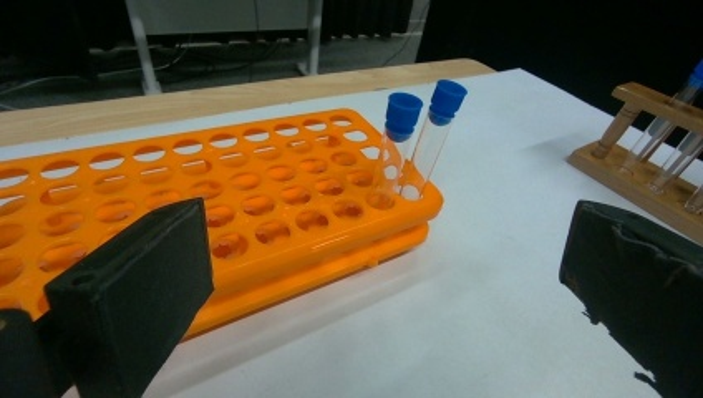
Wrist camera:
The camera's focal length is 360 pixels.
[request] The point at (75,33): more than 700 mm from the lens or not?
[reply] Yes.
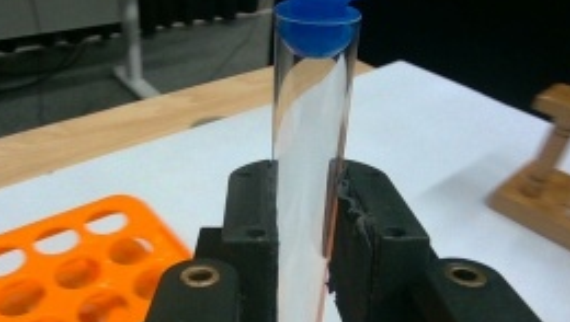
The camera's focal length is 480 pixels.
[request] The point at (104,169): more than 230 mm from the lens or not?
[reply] Yes.
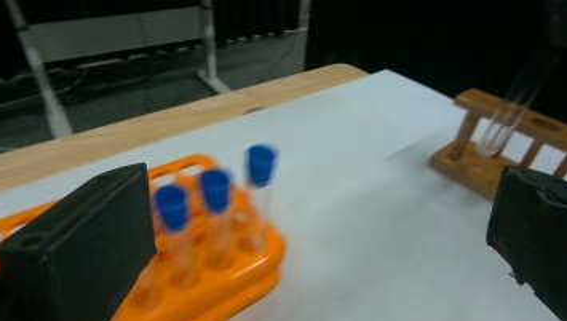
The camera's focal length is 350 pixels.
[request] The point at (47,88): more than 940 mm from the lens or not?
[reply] Yes.
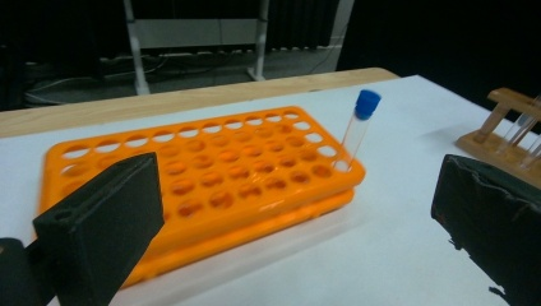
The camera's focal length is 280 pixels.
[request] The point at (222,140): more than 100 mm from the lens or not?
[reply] Yes.
